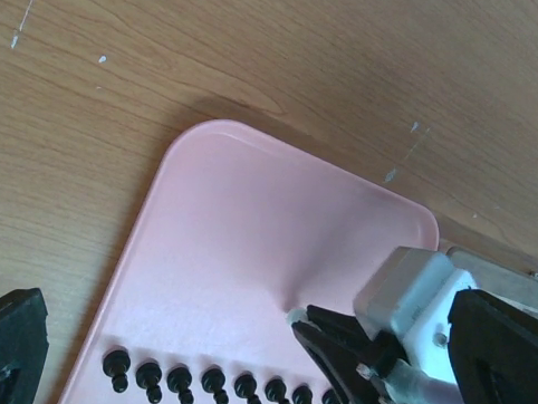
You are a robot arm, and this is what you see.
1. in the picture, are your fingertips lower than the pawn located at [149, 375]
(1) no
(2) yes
1
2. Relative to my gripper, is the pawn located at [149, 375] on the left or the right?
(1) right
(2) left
2
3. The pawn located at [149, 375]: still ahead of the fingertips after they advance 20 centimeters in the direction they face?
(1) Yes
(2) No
2
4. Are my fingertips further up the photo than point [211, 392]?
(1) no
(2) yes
2
